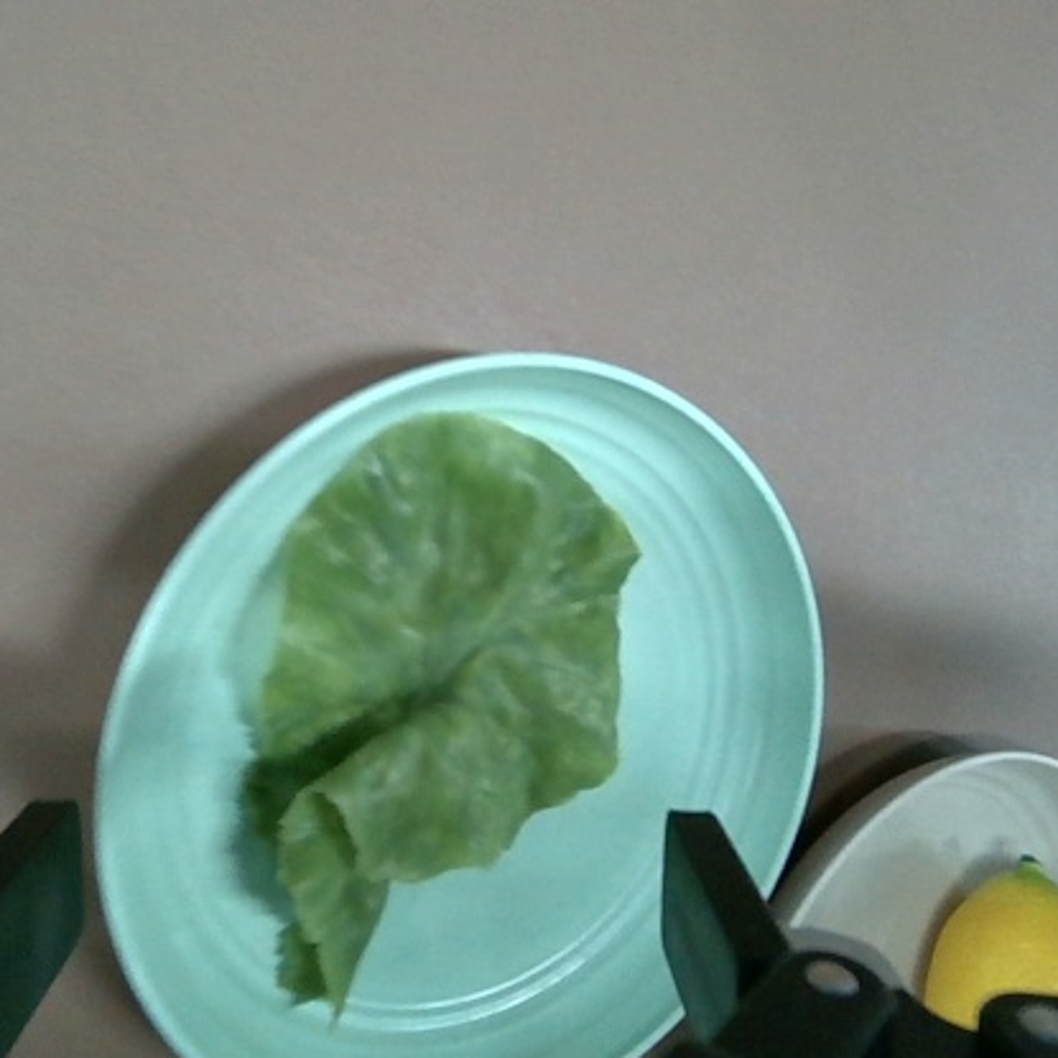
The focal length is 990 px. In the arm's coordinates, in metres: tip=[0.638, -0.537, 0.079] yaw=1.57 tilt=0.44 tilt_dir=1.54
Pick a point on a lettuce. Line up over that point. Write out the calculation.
Lettuce: at (442, 687)
Spot straight below the gripper: (265, 730)
Offset right in the image ≈ 0.043 m
Offset up in the image ≈ 0.005 m
Image right, in the arm's axes = (cos(yaw), sin(yaw)) = (cos(1.57), sin(1.57)) = (0.001, 1.000)
Image up, in the arm's axes = (-sin(yaw), cos(yaw)) = (-1.000, 0.001)
Move = offset right · image right + offset up · image up = 0.043 · (0.001, 1.000) + 0.005 · (-1.000, 0.001) = (-0.005, 0.043) m
Target = tip + move = (0.638, -0.537) + (-0.005, 0.043) = (0.633, -0.494) m
Distance to move = √((-0.005)² + 0.043²) = 0.043 m
Lined up to begin with (within 0.02 m)? 0.043 ≥ 0.02, so no
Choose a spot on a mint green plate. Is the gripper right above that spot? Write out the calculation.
Mint green plate: at (516, 970)
Spot straight below the gripper: (265, 730)
Offset right in the image ≈ 0.070 m
Offset up in the image ≈ -0.083 m
Image right, in the arm's axes = (cos(yaw), sin(yaw)) = (cos(1.57), sin(1.57)) = (0.001, 1.000)
Image up, in the arm's axes = (-sin(yaw), cos(yaw)) = (-1.000, 0.001)
Move = offset right · image right + offset up · image up = 0.070 · (0.001, 1.000) + (-0.083) · (-1.000, 0.001) = (0.083, 0.070) m
Target = tip + move = (0.638, -0.537) + (0.083, 0.070) = (0.721, -0.467) m
Distance to move = √(0.083² + 0.070²) = 0.109 m
Lined up (within 0.02 m)? 0.109 ≥ 0.02, so no
